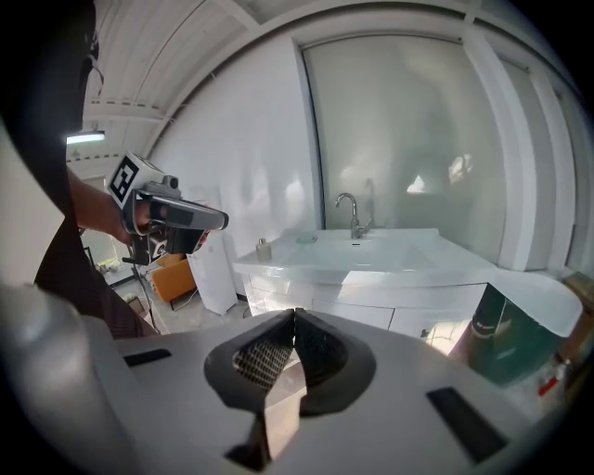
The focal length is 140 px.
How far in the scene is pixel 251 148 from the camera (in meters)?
0.895

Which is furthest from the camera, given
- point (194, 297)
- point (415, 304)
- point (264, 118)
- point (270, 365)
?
point (194, 297)

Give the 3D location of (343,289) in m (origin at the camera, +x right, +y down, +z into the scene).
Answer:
(0.149, 0.165, 0.421)

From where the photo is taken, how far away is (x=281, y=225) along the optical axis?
0.961 meters

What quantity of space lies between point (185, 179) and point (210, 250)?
0.993 metres

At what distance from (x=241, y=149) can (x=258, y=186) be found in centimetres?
34.0

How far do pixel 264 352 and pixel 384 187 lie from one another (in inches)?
38.84

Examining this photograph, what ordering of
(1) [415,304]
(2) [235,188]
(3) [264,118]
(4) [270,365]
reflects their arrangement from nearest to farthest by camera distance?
(4) [270,365]
(1) [415,304]
(3) [264,118]
(2) [235,188]

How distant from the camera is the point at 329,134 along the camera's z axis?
81.2 centimetres

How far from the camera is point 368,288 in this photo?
0.385 metres

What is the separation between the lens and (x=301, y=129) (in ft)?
2.421

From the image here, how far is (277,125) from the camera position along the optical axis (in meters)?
0.783

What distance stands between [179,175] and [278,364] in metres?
2.148

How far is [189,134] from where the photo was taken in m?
1.167

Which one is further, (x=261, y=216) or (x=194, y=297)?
(x=194, y=297)

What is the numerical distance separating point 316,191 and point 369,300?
674mm

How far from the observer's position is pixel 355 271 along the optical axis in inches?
14.60

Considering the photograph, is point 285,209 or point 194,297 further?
point 194,297

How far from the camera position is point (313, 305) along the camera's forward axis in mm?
489

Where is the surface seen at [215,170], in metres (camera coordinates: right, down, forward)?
(-0.733, -0.614, 1.088)

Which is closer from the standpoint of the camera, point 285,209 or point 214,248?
point 285,209

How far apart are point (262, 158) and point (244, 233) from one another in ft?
1.962

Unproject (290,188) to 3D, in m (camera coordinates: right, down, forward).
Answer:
(-0.040, -0.316, 0.865)
